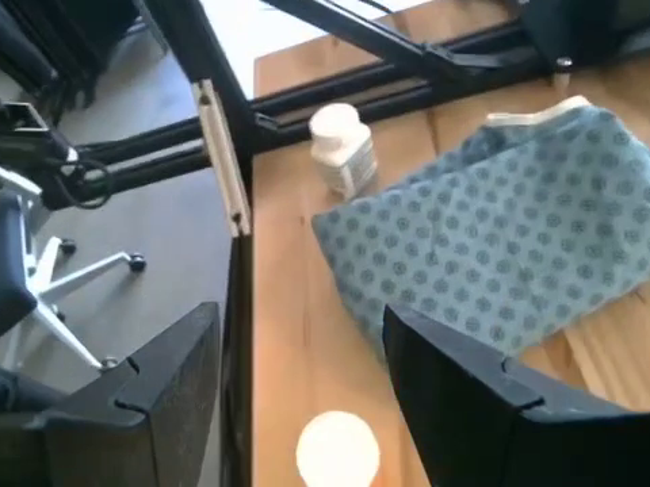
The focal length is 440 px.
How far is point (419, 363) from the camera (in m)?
0.085
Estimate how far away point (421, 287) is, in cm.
29.2
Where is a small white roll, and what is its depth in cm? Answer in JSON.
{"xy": [336, 447], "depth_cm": 24.6}
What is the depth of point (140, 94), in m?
2.393
